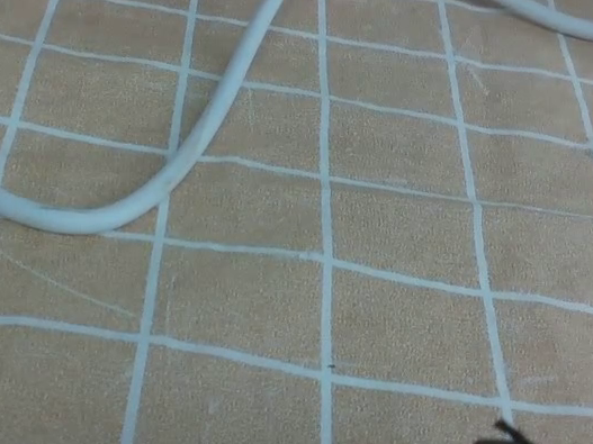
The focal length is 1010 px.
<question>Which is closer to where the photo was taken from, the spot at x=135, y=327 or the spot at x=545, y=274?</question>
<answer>the spot at x=135, y=327</answer>
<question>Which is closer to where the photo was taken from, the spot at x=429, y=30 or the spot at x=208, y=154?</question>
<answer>the spot at x=208, y=154</answer>
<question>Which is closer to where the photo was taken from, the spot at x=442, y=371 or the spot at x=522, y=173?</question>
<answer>the spot at x=442, y=371</answer>
